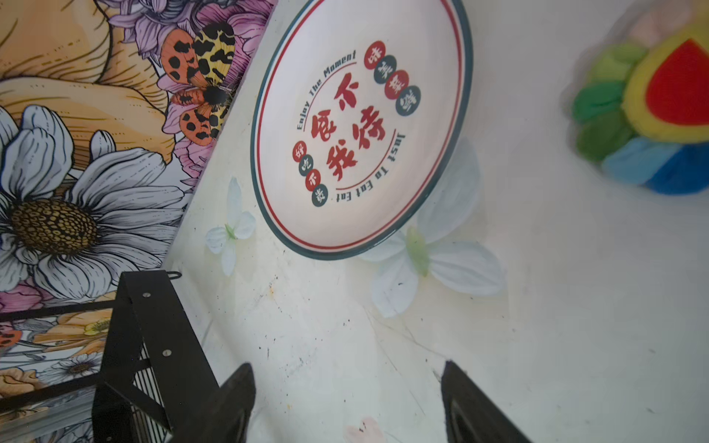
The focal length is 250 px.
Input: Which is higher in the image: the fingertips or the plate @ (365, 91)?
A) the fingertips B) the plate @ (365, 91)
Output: B
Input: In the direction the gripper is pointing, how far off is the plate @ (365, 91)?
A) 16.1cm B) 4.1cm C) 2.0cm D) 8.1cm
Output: A
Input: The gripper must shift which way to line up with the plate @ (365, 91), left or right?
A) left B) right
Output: B
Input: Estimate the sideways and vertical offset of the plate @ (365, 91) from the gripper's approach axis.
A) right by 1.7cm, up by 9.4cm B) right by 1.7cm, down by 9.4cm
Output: A
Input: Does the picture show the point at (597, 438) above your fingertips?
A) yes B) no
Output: B
